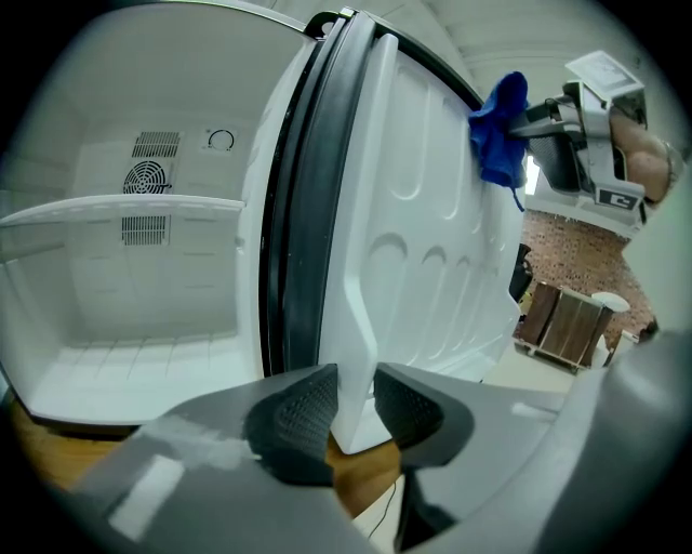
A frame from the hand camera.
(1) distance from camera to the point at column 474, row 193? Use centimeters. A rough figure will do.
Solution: 16 cm.
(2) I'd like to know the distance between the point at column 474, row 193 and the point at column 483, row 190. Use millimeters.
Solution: 31 mm
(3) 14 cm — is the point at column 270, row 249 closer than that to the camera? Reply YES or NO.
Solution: YES.
